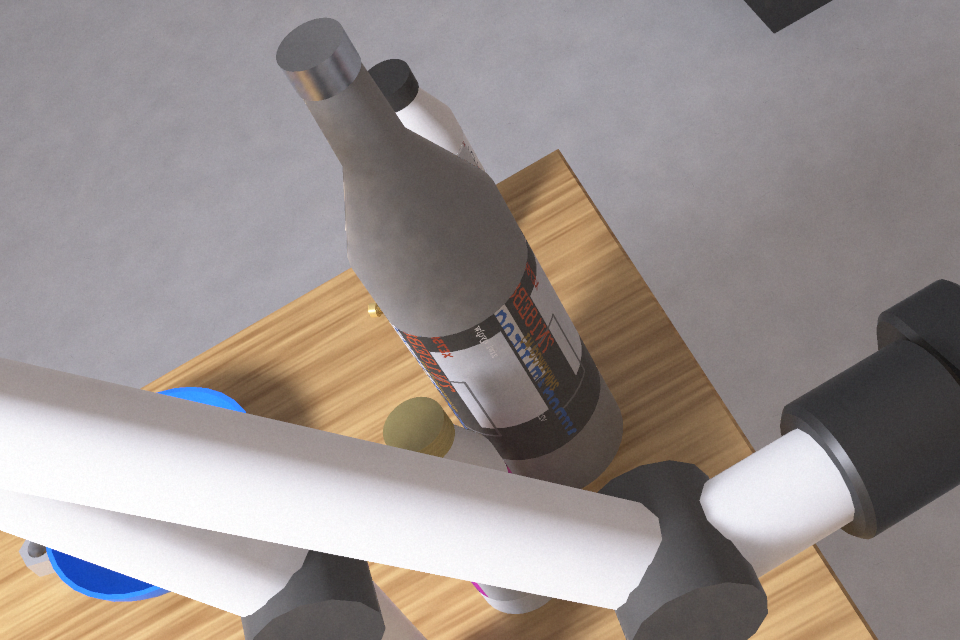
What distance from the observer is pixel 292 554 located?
59.2 centimetres

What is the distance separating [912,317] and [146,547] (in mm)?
312

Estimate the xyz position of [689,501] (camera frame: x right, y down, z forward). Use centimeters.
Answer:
(7.9, 6.9, 57.6)

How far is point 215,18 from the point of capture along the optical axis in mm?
2642

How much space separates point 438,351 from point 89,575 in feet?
0.954

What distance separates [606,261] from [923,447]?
0.340 m

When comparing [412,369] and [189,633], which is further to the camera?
[412,369]

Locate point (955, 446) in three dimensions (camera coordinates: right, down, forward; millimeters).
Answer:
(181, 48, 578)

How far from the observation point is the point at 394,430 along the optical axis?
2.247 feet

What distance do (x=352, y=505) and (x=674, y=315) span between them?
1.389 metres

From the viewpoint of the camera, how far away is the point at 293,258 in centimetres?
220.0

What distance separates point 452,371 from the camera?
72.1 centimetres

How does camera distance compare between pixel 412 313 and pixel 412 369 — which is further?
pixel 412 369

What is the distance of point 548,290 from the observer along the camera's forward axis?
0.730m

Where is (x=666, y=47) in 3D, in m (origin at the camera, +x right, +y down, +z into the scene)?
(0.266, -0.389, 2.169)

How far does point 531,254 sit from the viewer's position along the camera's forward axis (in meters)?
0.716

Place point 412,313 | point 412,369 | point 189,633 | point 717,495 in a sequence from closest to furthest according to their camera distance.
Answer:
point 717,495
point 412,313
point 189,633
point 412,369

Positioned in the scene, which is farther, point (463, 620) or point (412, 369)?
point (412, 369)

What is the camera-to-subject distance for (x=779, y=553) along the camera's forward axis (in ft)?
1.898

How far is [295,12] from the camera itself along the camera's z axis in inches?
100.89

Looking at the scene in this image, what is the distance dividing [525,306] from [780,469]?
17.0 cm

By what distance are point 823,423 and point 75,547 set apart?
280 millimetres

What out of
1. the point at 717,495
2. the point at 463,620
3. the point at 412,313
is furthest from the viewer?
the point at 463,620
